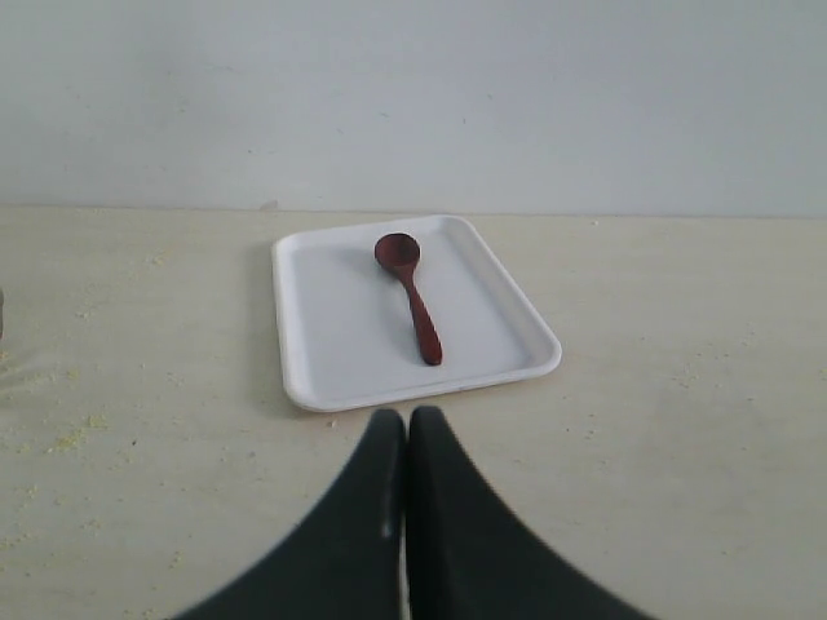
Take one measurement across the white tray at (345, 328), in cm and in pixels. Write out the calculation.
True size ≈ 19.7 cm
Opposite edges: (278, 327), (521, 292)
Size in pixels = √((521 - 278)² + (327 - 292)²) = 246 px
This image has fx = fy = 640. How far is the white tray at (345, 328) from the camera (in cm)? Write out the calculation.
Depth = focal length × true size / size in pixels = 640 × 19.7 / 246 = 51.3 cm
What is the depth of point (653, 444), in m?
0.387
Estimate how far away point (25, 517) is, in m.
0.351
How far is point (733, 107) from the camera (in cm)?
59.5
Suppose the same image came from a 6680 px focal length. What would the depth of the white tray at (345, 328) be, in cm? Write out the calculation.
Depth = focal length × true size / size in pixels = 6680 × 19.7 / 246 = 534.9 cm
